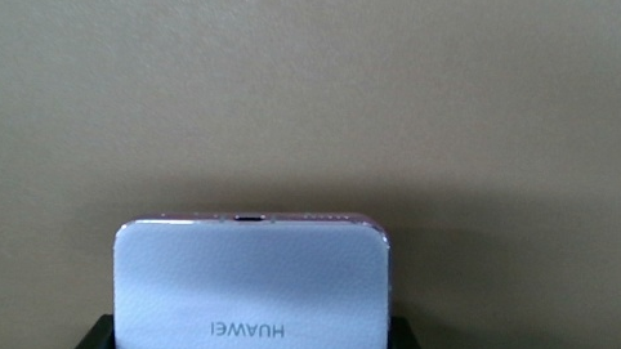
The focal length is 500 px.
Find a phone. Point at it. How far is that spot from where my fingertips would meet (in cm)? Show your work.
Where the fingertips would meet: at (253, 333), depth ≈ 16.4 cm
Phone: at (253, 316), depth ≈ 13.2 cm
Forward = object depth - fingertip depth = 13.2 - 16.4 = -3.2 cm
Right of the fingertips ≈ 0.2 cm
Down from the fingertips ≈ -1.7 cm
Distance = √(forward² + right² + down²) = √((-3.2)² + 0.2² + (-1.7)²) = 3.6 cm
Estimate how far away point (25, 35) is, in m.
0.17
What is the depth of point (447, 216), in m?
0.17
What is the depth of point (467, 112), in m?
0.17
